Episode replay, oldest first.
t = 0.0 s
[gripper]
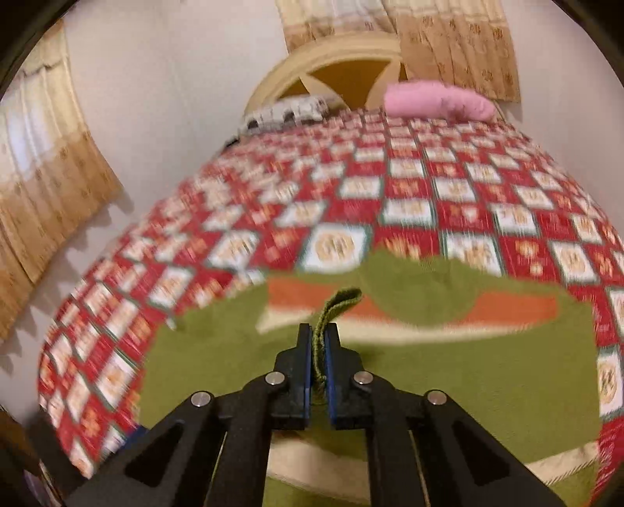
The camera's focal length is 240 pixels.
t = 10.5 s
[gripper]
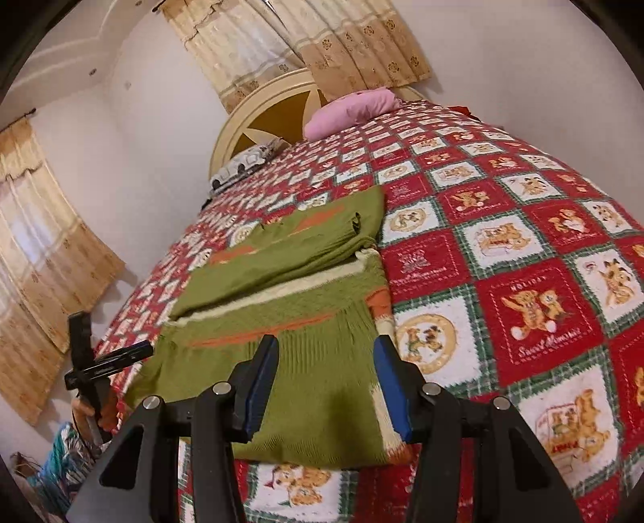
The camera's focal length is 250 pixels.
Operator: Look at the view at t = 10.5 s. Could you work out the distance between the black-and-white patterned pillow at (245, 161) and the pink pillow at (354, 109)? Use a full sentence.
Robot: Measured in 3D, the distance from the black-and-white patterned pillow at (245, 161) to the pink pillow at (354, 109) is 726 mm.
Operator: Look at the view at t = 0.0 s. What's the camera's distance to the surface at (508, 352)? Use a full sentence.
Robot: The distance between the lens and the surface at (508, 352) is 156 mm.
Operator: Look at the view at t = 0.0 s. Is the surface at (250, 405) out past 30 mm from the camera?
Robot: Yes
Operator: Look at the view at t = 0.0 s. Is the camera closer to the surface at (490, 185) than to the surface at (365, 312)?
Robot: No
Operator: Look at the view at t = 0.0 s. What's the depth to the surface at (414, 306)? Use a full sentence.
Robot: Seen from the camera, the surface at (414, 306) lies at a depth of 227 mm.
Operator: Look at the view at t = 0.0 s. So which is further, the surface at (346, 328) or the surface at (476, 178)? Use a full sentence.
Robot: Out of the surface at (346, 328) and the surface at (476, 178), the one further from the camera is the surface at (476, 178).
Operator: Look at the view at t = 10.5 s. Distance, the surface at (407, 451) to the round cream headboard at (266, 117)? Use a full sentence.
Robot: Measured point to point, the surface at (407, 451) and the round cream headboard at (266, 117) are 1809 mm apart.
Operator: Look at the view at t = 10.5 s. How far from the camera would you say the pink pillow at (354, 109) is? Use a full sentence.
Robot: From where the picture was taken, the pink pillow at (354, 109) is about 974 mm away.
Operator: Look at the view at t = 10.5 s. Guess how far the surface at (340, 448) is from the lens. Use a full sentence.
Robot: The distance between the lens and the surface at (340, 448) is 138 mm.
